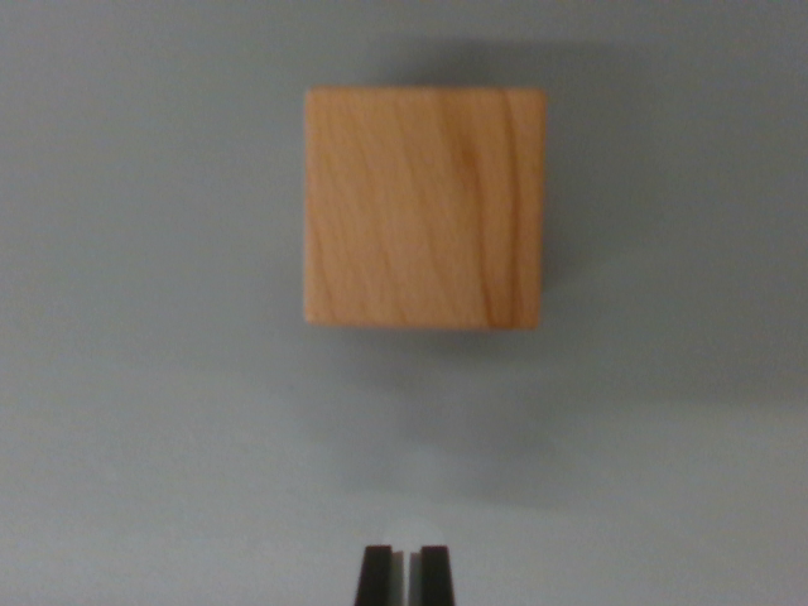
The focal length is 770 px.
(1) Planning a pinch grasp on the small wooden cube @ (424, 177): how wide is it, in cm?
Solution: 4.3
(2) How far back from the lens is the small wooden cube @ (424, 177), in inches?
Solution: 5.5
